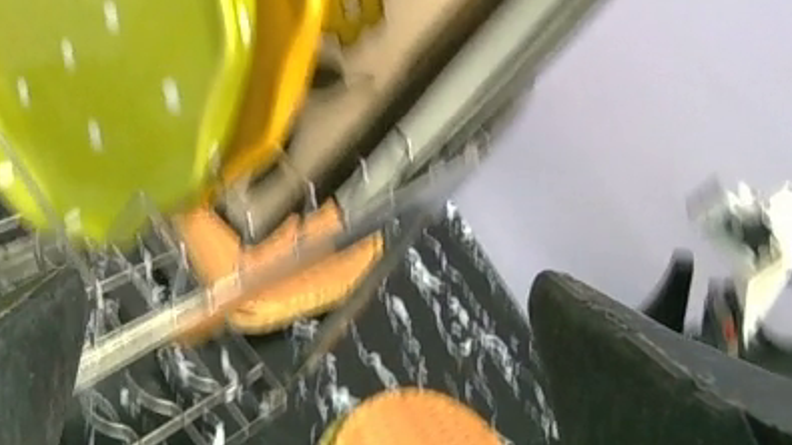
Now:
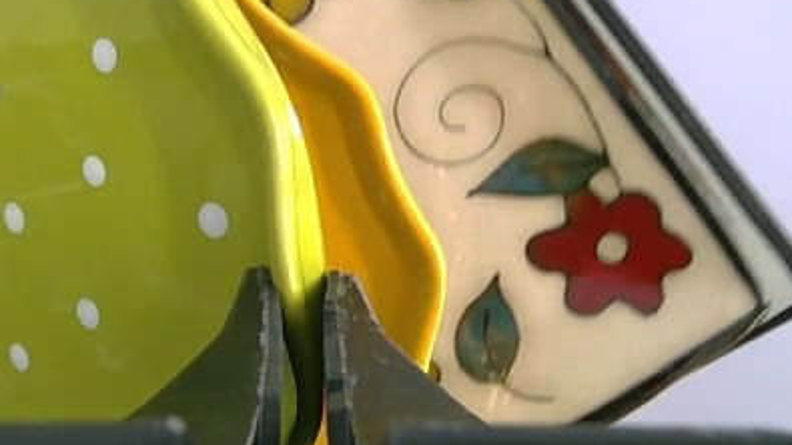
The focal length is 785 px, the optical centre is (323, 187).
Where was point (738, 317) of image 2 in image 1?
out of view
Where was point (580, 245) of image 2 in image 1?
out of view
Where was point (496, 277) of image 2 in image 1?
out of view
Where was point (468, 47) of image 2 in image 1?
out of view
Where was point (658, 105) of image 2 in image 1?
out of view
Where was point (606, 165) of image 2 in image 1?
out of view
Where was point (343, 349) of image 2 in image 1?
on the gripper
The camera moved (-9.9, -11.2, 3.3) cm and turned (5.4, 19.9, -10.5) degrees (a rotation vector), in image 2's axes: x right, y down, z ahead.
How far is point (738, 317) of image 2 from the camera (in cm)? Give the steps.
Same point in image 1: out of view, so can't triangulate
Estimated depth ~ 21.6 cm
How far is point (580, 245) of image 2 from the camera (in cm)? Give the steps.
Same point in image 1: out of view, so can't triangulate
Estimated depth ~ 23.3 cm
